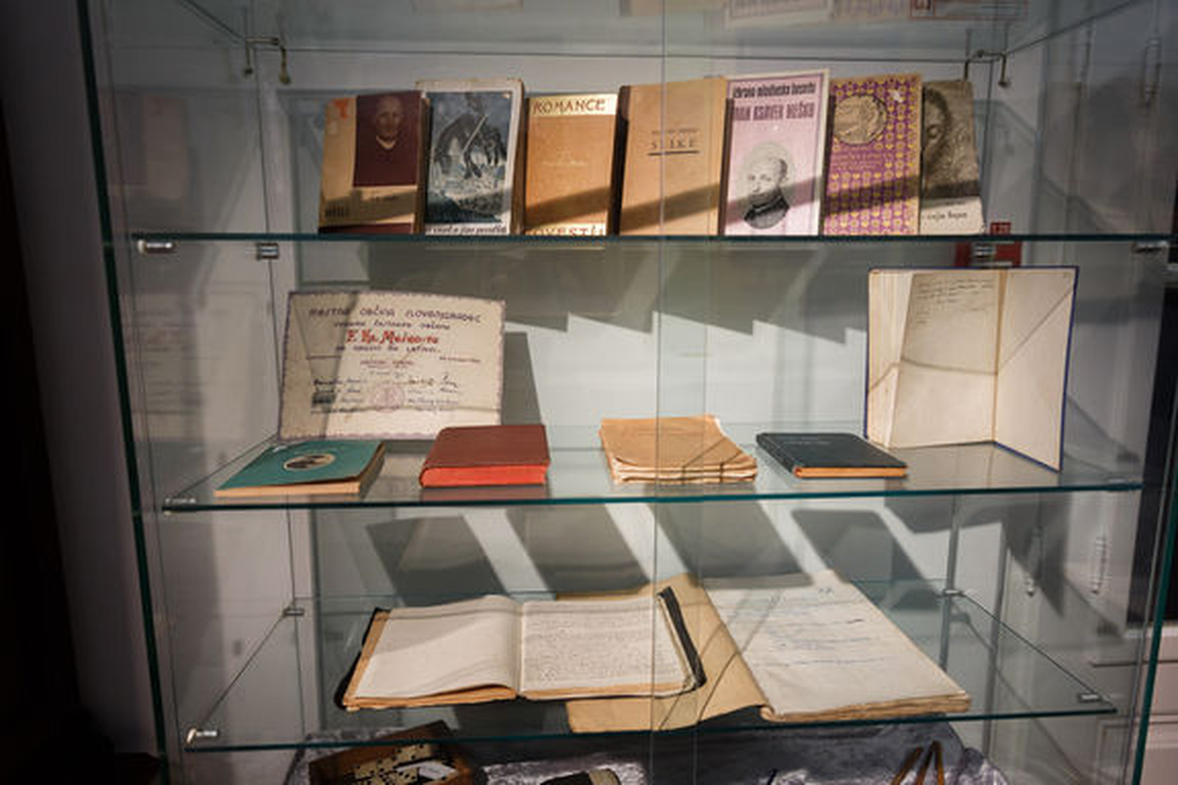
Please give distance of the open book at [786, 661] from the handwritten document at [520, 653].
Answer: 29.5 centimeters.
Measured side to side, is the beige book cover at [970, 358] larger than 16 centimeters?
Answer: Yes.
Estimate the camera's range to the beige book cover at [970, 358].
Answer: 96.5 centimeters.
